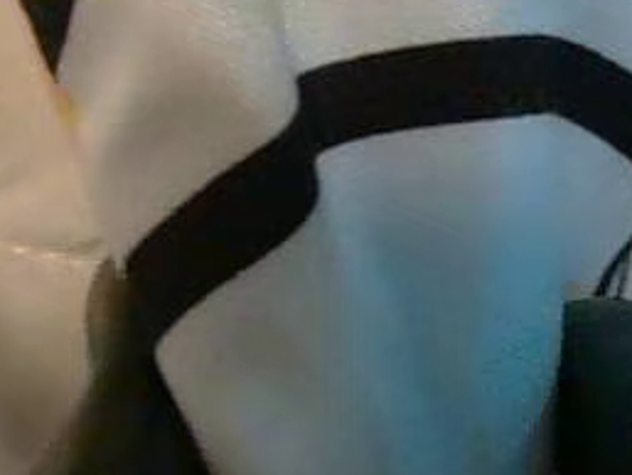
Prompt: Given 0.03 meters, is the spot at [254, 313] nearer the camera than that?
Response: no

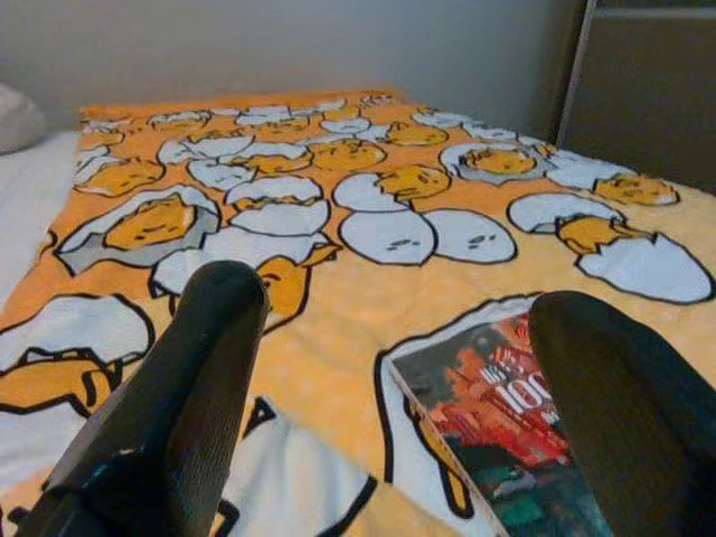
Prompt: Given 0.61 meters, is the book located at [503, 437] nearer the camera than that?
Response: yes

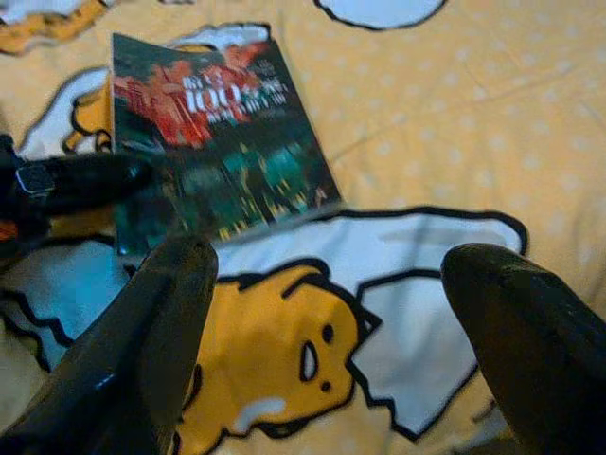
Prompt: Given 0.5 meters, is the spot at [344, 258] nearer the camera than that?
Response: yes

